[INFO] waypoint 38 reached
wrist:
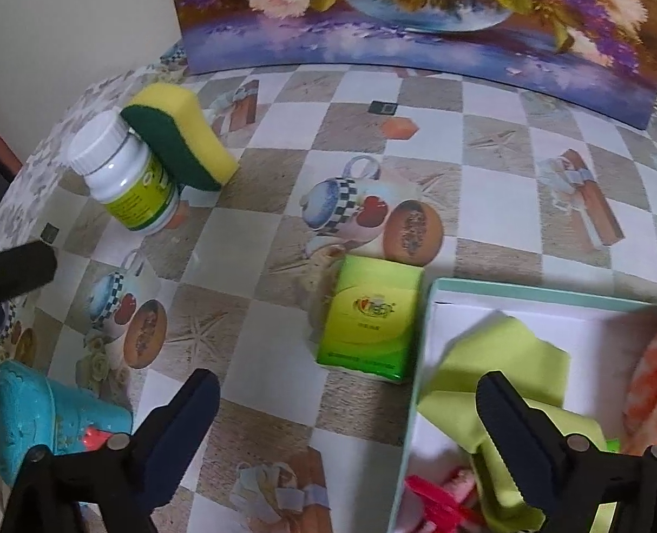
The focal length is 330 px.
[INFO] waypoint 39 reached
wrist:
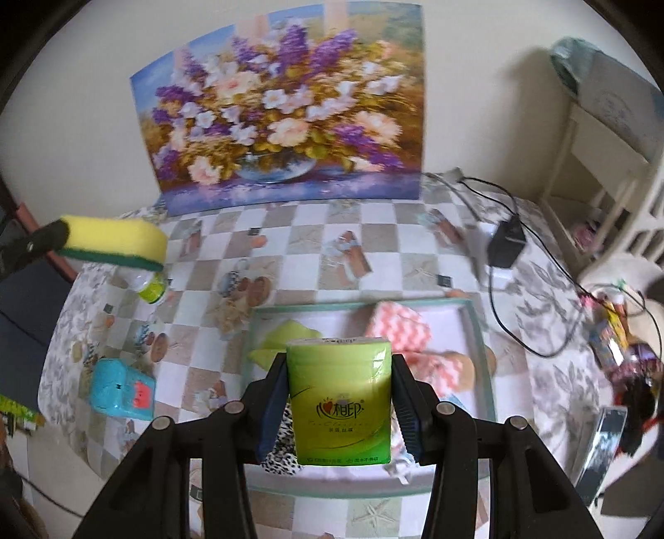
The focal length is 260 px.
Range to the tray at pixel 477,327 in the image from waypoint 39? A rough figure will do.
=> 289 millimeters or so.
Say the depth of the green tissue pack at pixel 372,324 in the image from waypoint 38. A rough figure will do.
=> The camera is 168 millimeters from the green tissue pack at pixel 372,324 in the image from waypoint 38.
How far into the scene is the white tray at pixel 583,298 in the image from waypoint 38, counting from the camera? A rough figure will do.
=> Looks like 149 millimeters.
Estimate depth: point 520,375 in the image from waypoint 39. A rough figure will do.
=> Estimated at 265 millimeters.
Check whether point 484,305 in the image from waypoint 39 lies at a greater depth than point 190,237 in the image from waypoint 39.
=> Nope
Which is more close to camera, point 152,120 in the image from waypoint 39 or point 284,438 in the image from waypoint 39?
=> The closer one is point 284,438 in the image from waypoint 39.
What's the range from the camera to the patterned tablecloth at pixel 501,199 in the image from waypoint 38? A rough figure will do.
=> Maybe 213 millimeters.
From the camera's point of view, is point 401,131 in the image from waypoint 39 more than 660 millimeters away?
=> Nope
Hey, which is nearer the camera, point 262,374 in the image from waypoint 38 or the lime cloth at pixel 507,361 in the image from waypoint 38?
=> That's the lime cloth at pixel 507,361 in the image from waypoint 38.
